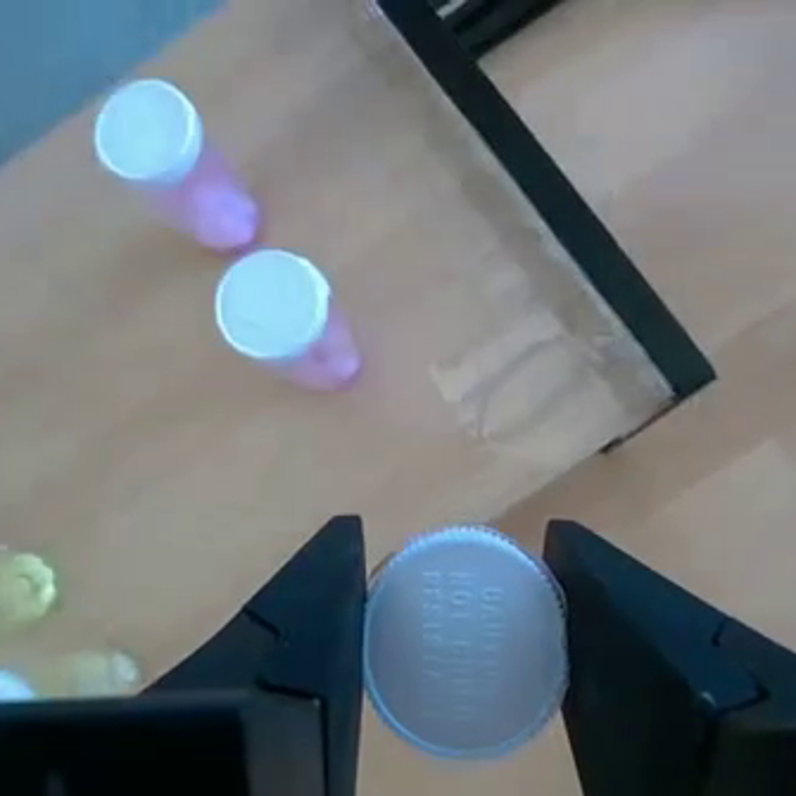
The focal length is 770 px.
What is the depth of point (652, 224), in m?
0.380
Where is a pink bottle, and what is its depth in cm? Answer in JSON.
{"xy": [155, 150], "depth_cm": 19.3}
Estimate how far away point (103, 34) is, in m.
1.427
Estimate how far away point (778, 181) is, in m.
0.373
